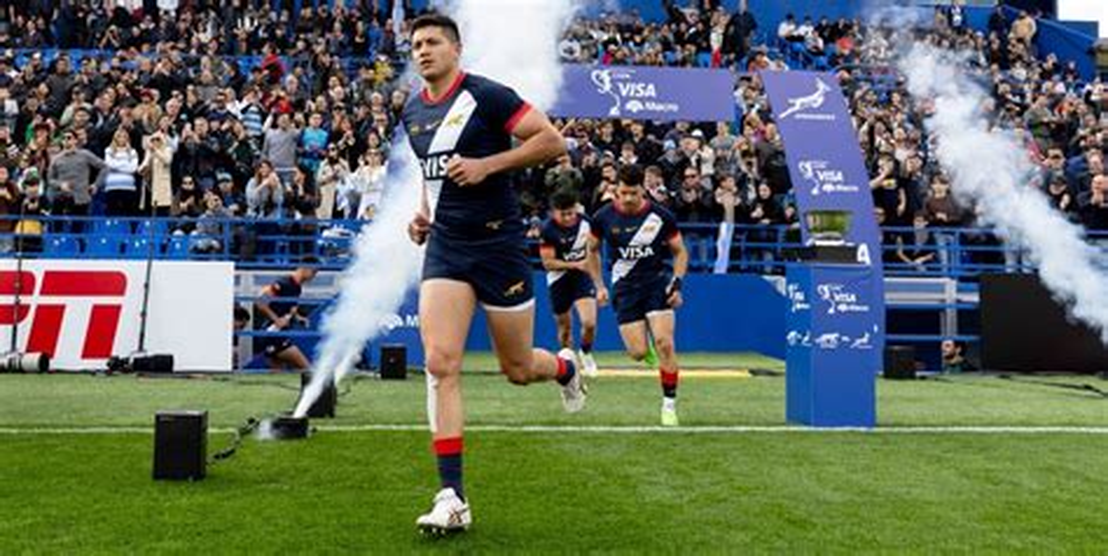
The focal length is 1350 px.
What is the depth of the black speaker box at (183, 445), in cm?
715.2
